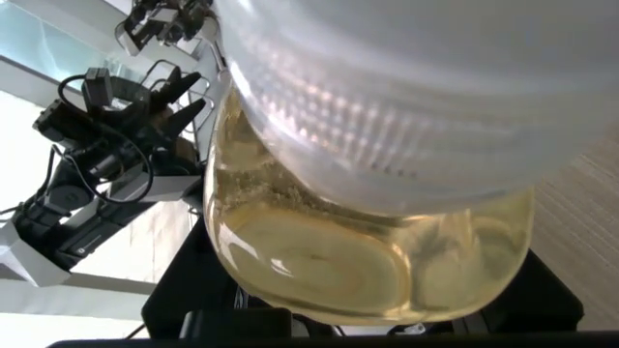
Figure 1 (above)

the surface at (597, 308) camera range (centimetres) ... 30.1
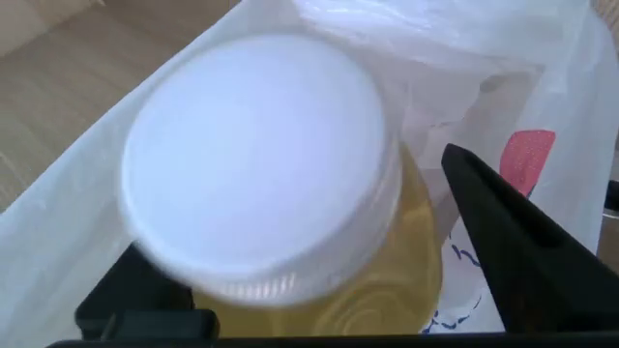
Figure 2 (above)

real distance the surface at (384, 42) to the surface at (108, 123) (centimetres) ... 14.3
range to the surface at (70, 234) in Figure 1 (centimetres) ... 53.4
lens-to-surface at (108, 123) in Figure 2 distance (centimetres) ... 13.1
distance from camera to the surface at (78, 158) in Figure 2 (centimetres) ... 12.7
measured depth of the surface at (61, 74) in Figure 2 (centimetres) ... 35.5
